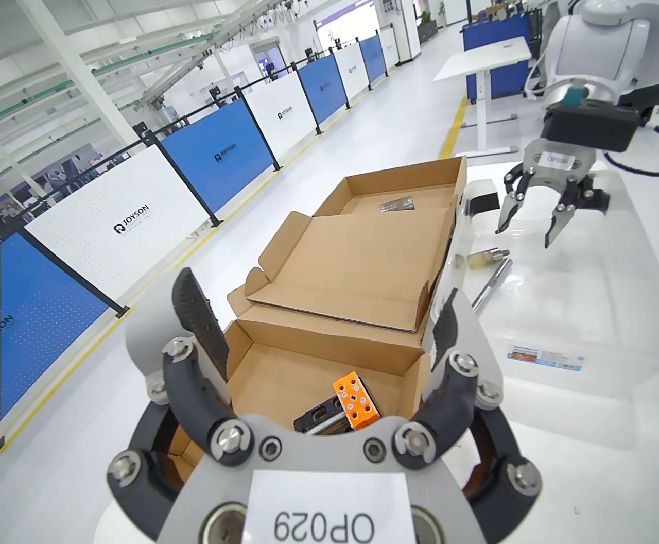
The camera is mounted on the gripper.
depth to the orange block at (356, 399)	11 inches.
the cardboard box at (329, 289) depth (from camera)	17 inches.
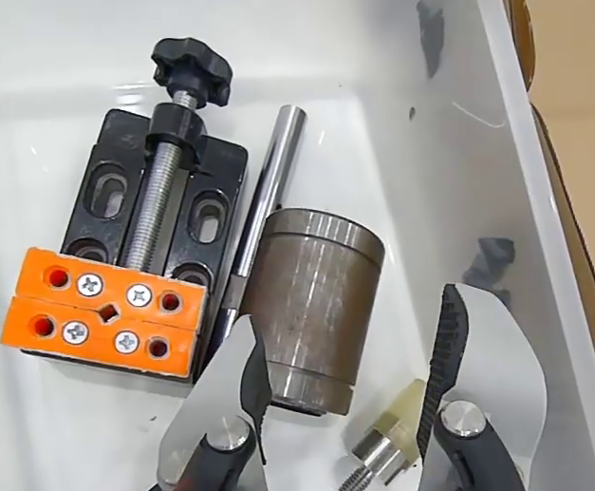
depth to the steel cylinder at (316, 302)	7 inches.
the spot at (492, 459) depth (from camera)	3 inches.
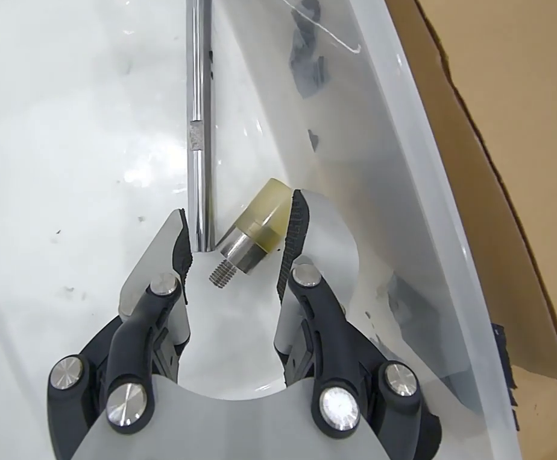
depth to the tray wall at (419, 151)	3 inches.
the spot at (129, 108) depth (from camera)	6 inches.
